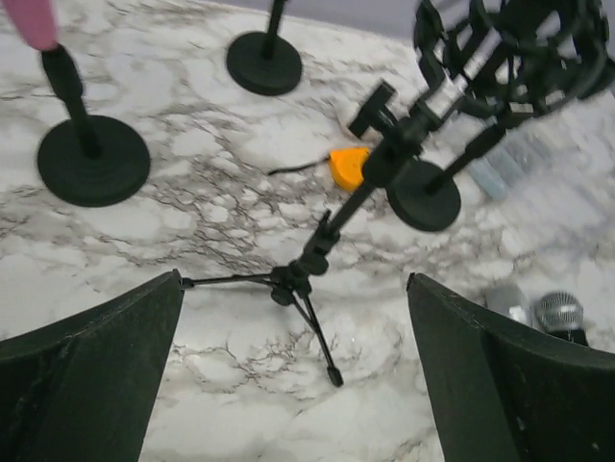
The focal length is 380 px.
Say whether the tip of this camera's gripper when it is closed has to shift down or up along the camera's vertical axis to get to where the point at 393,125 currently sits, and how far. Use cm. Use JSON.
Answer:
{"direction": "up", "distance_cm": 6.9}

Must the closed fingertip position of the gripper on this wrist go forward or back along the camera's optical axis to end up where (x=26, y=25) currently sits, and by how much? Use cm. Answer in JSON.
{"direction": "forward", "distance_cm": 4.6}

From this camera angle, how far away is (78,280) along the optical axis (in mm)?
359

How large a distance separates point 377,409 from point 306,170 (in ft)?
0.953

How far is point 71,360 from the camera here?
0.081 meters

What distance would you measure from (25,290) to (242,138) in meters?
0.282

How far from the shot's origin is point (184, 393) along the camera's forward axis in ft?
1.142

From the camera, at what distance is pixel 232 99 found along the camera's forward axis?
1.628ft

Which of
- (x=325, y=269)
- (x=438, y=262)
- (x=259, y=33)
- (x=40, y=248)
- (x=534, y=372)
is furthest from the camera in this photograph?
(x=259, y=33)

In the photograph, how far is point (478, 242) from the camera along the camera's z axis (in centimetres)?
52.0

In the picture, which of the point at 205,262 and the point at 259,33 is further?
the point at 259,33

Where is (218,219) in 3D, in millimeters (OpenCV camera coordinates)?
(-103, -18, 424)

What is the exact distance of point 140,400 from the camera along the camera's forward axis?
115 mm

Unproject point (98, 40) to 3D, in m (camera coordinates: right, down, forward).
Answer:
(-0.269, -0.247, 0.473)

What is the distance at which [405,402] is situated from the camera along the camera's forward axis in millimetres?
403

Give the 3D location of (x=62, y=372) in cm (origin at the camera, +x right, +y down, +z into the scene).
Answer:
(-5.2, 2.9, 7.8)

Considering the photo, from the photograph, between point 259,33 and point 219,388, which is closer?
point 219,388

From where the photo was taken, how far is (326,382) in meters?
0.388

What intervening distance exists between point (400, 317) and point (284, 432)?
180 mm

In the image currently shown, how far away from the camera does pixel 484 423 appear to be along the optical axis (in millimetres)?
87

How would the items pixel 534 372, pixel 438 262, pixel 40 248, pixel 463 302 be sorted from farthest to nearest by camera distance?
pixel 438 262 > pixel 40 248 > pixel 463 302 > pixel 534 372

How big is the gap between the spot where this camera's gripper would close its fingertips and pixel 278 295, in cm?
20.4

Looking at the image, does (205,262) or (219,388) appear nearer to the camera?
(219,388)

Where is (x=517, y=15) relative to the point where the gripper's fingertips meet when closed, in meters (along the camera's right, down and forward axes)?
(0.117, -0.135, 0.049)

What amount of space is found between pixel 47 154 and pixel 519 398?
17.92 inches

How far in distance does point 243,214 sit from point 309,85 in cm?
23.6

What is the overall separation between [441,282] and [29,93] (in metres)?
0.533
